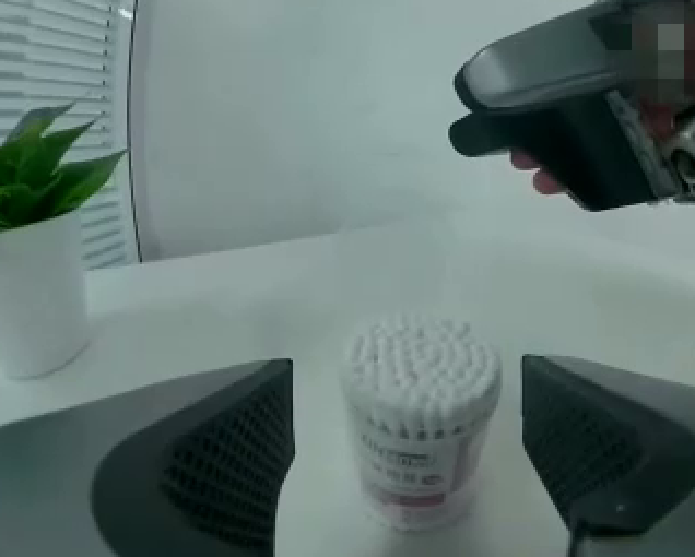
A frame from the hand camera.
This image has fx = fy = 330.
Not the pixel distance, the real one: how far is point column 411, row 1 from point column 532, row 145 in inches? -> About 23.7 in
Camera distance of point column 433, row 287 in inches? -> About 13.4 in
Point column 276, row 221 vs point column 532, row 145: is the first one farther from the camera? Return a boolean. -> True
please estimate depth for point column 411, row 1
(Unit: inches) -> About 19.8 in
